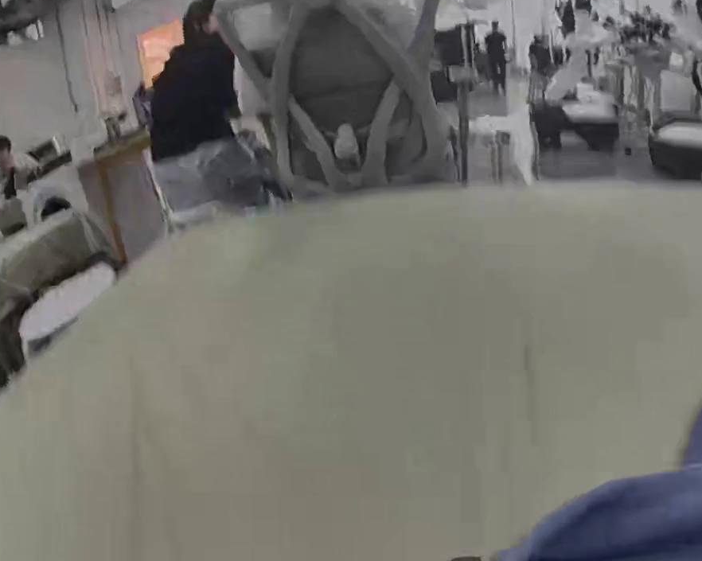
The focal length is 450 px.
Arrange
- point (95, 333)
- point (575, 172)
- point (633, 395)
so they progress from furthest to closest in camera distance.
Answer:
1. point (575, 172)
2. point (95, 333)
3. point (633, 395)

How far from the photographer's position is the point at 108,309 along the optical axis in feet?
2.716

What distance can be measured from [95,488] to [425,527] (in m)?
0.338

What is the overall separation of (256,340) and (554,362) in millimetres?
349

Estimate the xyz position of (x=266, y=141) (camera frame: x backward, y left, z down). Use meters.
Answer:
(-1.361, 0.270, -0.422)

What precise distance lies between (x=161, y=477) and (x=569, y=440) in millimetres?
364

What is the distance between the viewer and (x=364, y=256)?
70.7 centimetres

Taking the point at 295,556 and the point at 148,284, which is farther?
the point at 148,284

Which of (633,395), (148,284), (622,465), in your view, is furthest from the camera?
(148,284)

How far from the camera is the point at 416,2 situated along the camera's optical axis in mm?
910

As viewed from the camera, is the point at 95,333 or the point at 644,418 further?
the point at 95,333

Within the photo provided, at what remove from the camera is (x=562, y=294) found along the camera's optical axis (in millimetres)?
491

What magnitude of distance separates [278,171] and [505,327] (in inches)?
38.10

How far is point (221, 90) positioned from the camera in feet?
4.453

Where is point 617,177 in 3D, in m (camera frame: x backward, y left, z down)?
(-2.470, -1.598, -0.720)

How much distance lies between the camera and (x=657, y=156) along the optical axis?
2368 millimetres

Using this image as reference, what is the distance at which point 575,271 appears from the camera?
1.743 feet

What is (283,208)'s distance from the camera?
108.3 centimetres

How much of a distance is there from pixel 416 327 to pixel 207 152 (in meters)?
1.151

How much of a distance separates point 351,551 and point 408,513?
0.049 meters

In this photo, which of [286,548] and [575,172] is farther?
[575,172]

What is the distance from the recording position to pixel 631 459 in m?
0.266

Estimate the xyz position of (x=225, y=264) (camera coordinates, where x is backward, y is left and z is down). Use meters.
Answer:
(-0.836, 0.232, -0.034)
